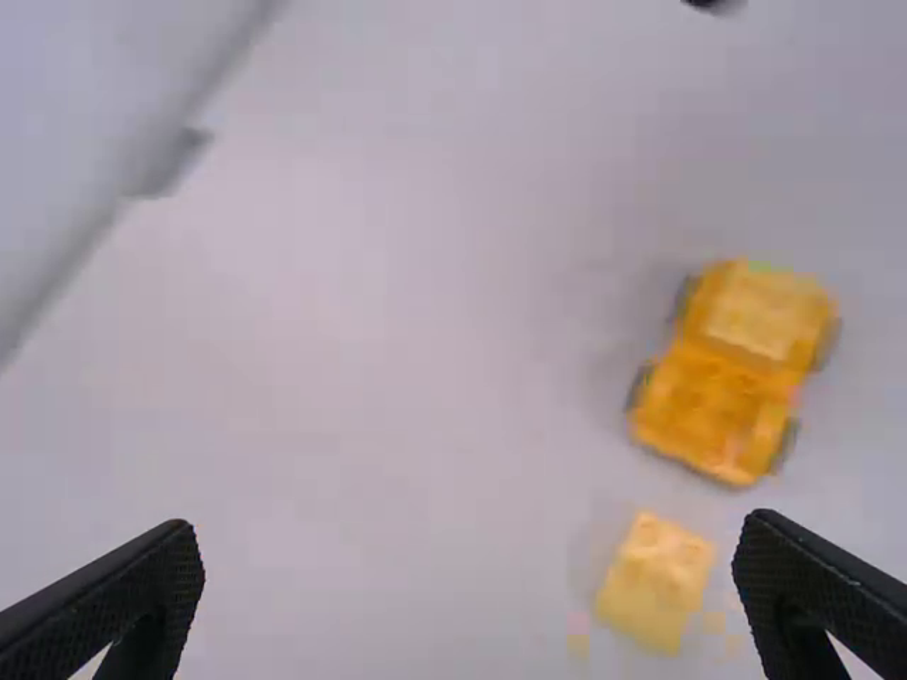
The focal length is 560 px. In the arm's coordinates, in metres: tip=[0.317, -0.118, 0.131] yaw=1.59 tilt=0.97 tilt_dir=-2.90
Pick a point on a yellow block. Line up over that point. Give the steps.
Yellow block: pixel (656, 582)
Going straight down, the gripper lands at: (588, 594)
Gap right in the picture ≈ 0.029 m
Gap up in the picture ≈ 0.002 m
Picture right, in the arm's axes = (cos(yaw), sin(yaw)) = (cos(1.59), sin(1.59)) = (-0.019, 1.000)
Picture up, in the arm's axes = (-sin(yaw), cos(yaw)) = (-1.000, -0.019)
Move = gap right × picture right + gap up × picture up = 0.029 × (-0.019, 1.000) + 0.002 × (-1.000, -0.019) = (-0.003, 0.029) m
New position = tip + move = (0.317, -0.118) + (-0.003, 0.029) = (0.314, -0.089) m
Distance to move = √((-0.003)² + 0.029²) = 0.029 m
Lined up already (within 0.02 m)? 0.029 ≥ 0.02, so no
